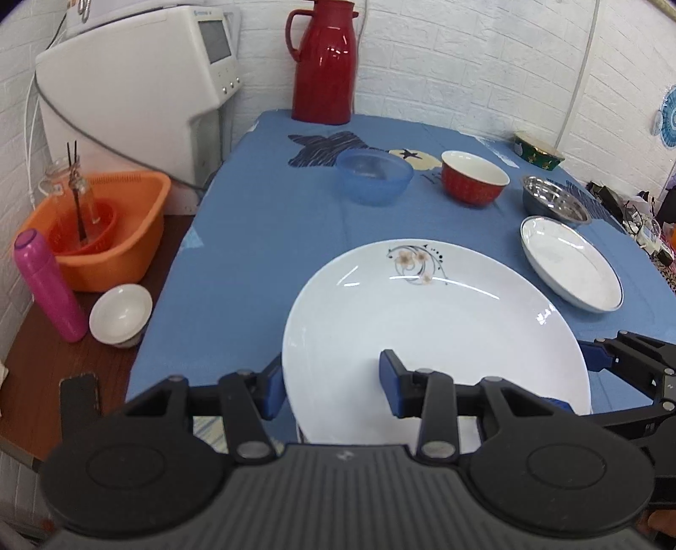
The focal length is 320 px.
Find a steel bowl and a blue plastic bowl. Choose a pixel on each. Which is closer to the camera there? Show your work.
Steel bowl: pixel (538, 203), depth ~ 40.6 cm
Blue plastic bowl: pixel (360, 184), depth ~ 36.3 cm
Comparison: 36.3 < 40.6
Answer: blue plastic bowl
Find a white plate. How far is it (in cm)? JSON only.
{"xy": [451, 310], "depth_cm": 19.8}
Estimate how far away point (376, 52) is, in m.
0.613
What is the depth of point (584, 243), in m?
0.376
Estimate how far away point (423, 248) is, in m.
0.209
